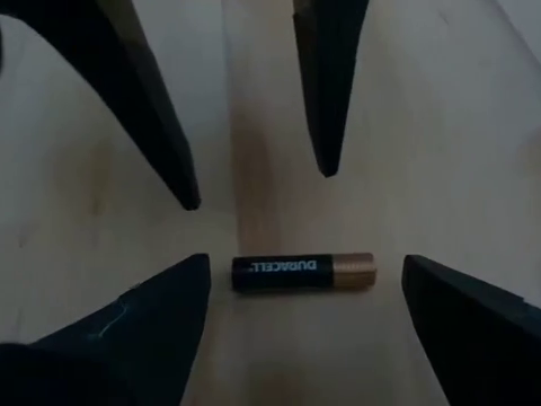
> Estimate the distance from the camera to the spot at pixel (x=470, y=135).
14.4cm
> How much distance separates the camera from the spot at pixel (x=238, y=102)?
15.3cm
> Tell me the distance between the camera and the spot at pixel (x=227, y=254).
12.1cm
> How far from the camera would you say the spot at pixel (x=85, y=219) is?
12.7cm
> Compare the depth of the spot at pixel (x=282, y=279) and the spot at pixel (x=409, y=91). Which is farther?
the spot at pixel (x=409, y=91)
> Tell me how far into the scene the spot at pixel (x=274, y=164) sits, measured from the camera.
13.8cm
